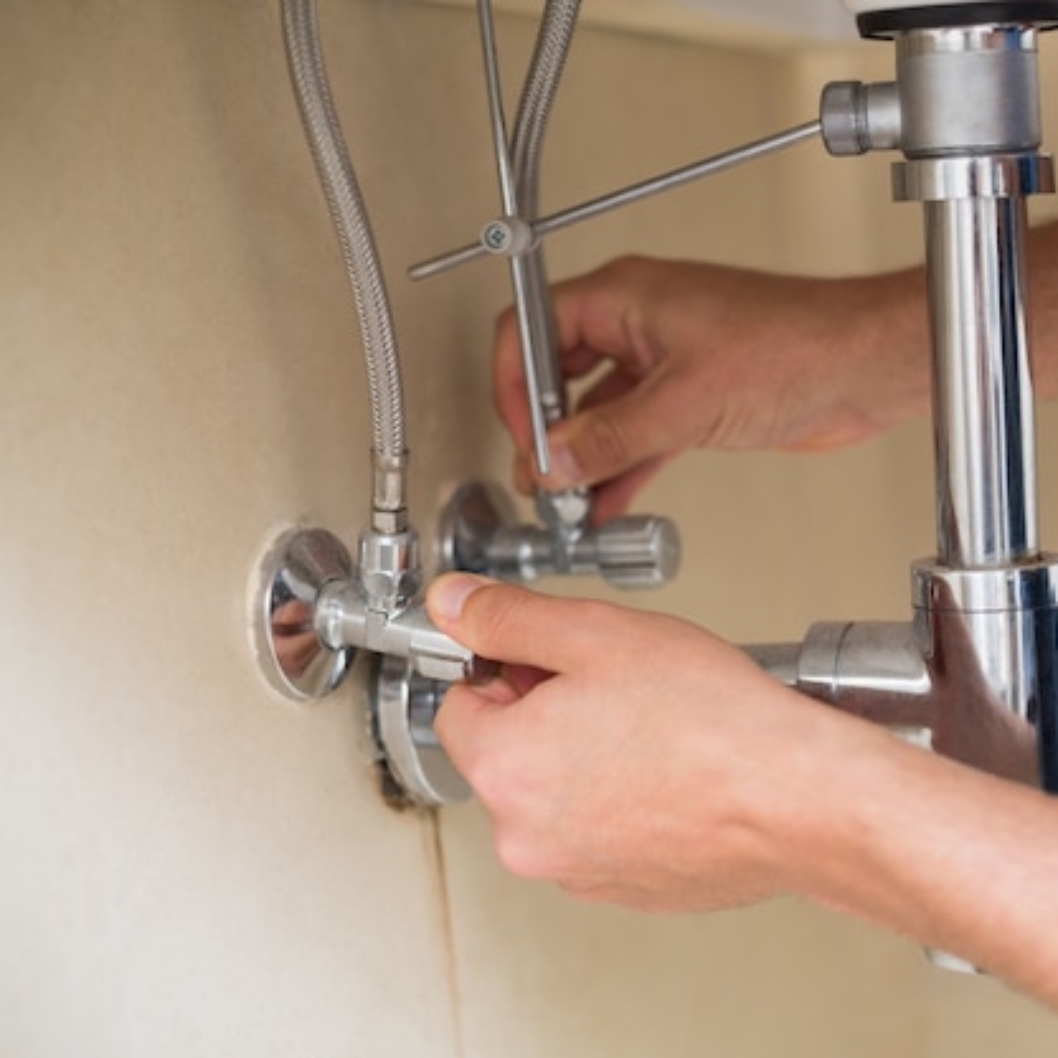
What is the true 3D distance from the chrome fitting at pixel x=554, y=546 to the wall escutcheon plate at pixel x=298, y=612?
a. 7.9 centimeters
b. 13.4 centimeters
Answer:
b
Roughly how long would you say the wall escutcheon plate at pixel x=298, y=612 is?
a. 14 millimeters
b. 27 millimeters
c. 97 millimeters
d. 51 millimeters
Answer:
d
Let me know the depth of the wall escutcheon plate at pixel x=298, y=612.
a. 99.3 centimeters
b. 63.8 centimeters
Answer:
a
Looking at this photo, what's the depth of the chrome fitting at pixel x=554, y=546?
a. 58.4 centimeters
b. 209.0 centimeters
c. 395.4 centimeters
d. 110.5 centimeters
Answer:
d
